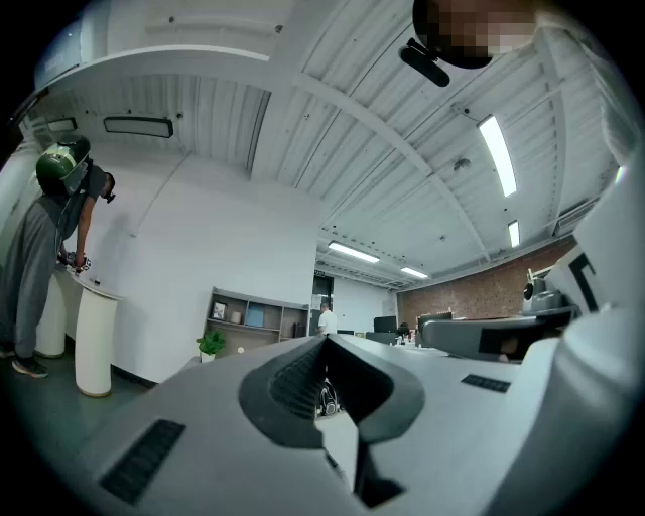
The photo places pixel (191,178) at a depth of 4.4 feet.
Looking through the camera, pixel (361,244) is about 10.8 feet away.
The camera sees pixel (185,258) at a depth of 3.7 feet.
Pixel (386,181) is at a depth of 6.0 feet.
